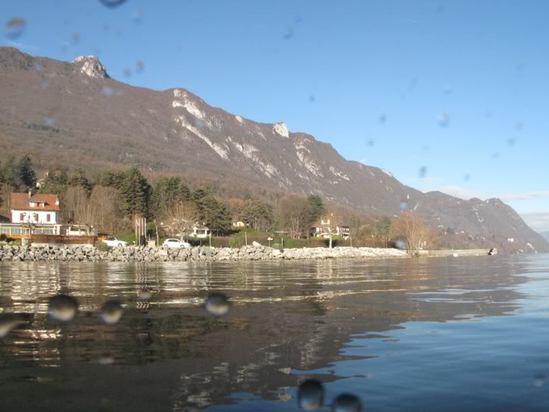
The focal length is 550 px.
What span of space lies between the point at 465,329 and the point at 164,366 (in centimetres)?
608

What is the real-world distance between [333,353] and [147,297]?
8945mm

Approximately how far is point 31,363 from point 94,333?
2.28 meters

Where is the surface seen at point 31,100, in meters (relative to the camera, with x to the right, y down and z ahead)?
(-12.61, -5.47, 28.54)

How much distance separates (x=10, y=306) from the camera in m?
12.5

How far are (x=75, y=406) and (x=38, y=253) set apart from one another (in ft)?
155

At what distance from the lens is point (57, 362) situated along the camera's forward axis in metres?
7.01

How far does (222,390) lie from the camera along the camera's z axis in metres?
5.94

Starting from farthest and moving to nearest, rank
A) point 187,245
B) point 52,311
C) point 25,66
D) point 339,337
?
1. point 187,245
2. point 25,66
3. point 52,311
4. point 339,337

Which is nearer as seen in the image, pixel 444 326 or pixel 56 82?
pixel 444 326

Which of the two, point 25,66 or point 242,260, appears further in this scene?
point 242,260

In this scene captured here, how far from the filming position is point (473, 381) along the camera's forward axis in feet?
21.1

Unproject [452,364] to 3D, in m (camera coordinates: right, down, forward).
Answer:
(2.40, 2.15, 7.35)

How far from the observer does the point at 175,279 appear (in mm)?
23958

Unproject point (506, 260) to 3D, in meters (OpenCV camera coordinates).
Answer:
(33.15, 7.86, 78.85)

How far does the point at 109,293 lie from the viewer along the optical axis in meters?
16.7

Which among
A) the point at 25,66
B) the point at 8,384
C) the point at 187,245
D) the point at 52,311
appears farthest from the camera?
the point at 187,245

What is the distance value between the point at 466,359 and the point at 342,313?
4856 millimetres

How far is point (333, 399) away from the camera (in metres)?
5.68

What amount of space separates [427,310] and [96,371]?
8.98 metres

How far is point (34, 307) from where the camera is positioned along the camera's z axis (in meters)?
12.5

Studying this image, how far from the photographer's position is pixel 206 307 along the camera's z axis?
13136mm

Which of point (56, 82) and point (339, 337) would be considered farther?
point (56, 82)
